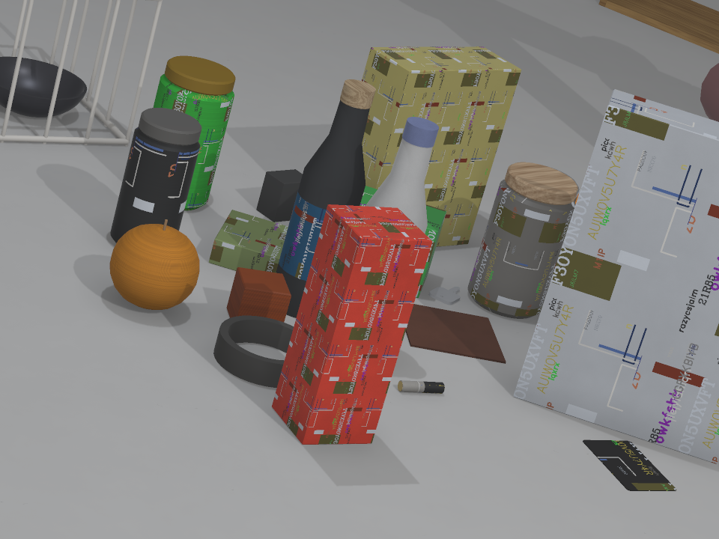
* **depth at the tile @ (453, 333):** 2.1 metres
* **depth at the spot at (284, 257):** 2.1 metres
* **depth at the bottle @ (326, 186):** 2.0 metres
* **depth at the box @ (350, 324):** 1.8 metres
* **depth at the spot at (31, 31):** 2.6 metres
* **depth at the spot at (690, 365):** 2.0 metres
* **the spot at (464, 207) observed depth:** 2.3 metres
